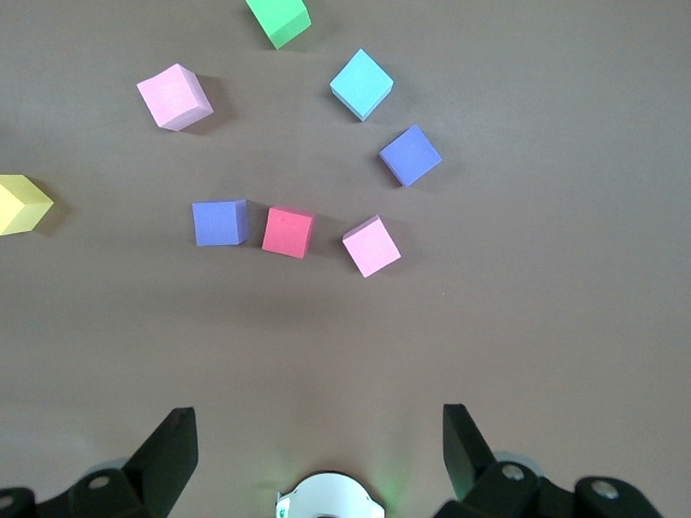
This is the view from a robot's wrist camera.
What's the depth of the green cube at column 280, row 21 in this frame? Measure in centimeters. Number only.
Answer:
52.7
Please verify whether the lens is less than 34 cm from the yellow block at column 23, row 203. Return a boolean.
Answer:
False
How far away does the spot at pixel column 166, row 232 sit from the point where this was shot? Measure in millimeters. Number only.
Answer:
647
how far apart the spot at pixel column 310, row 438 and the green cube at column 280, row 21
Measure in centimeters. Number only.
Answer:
63.6
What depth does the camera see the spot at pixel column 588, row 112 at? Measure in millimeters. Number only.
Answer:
594
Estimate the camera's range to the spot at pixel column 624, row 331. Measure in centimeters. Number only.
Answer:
65.6
